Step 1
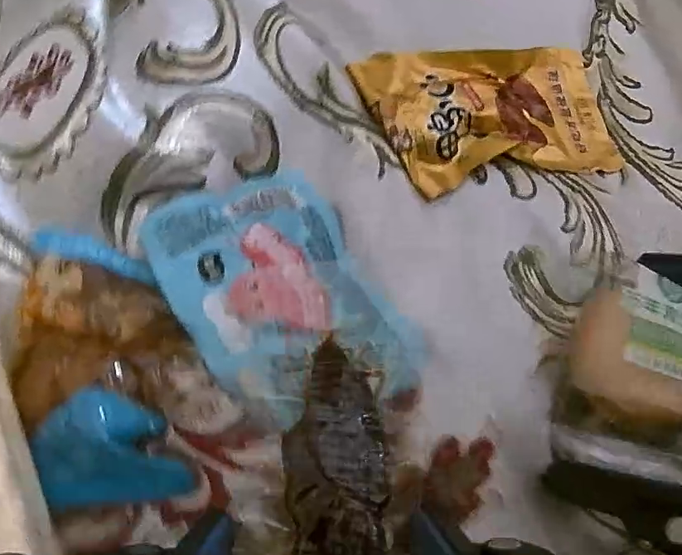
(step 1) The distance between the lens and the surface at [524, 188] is 22.3 centimeters.
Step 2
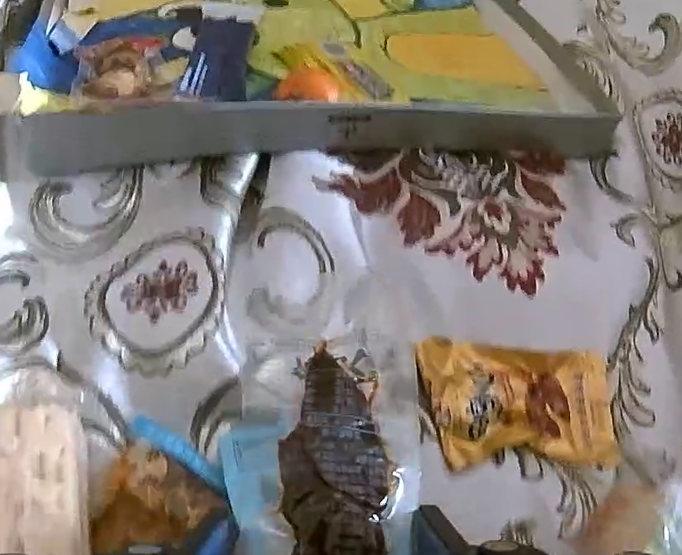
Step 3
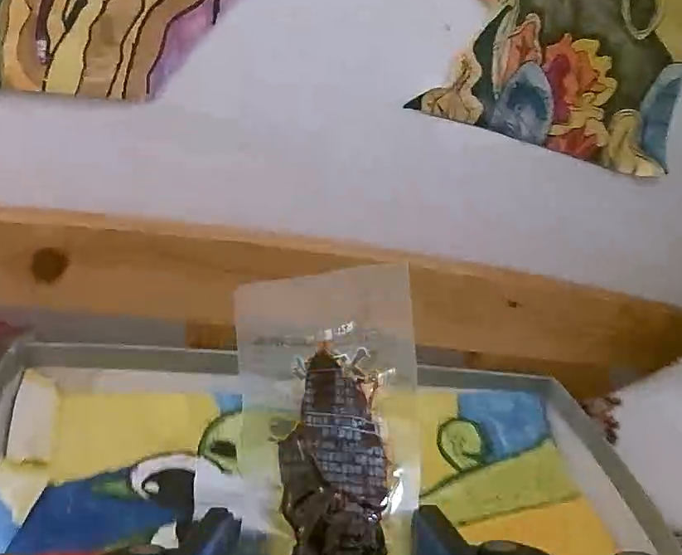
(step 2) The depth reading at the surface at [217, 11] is 42.1 centimeters.
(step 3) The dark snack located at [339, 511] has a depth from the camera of 13.5 centimeters.
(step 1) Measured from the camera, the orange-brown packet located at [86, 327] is 17.9 centimeters away.
